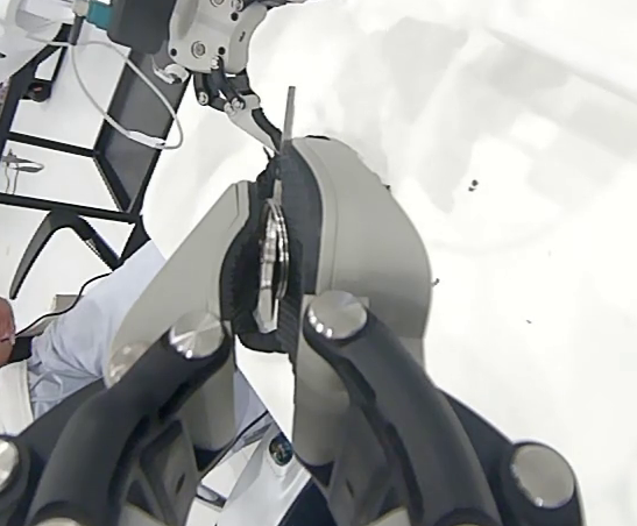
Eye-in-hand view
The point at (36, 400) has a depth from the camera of 91.6 cm.
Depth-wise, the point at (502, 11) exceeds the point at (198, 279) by 26.8 cm.
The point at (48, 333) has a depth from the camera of 102.3 cm.
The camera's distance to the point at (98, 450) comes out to 7.2 cm.
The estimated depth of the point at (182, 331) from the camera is 8.8 cm.
